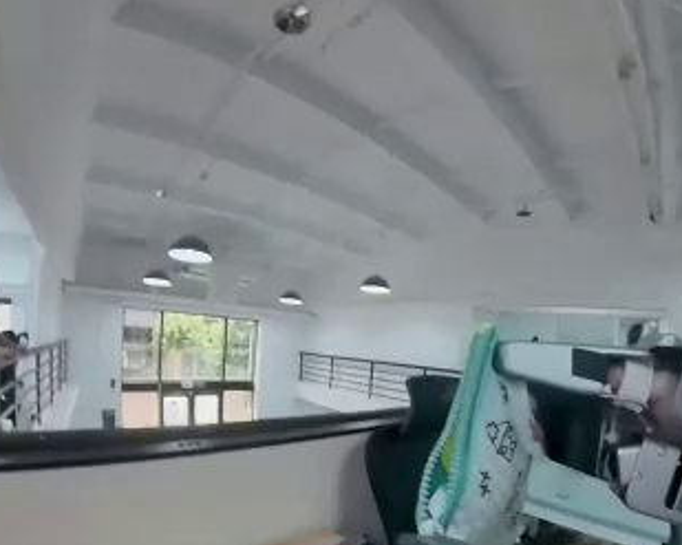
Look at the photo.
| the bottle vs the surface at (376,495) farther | not in this picture |
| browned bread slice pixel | not in this picture |
| true distance the surface at (563,109) to the pouch at (480,449) | 12.5 feet |
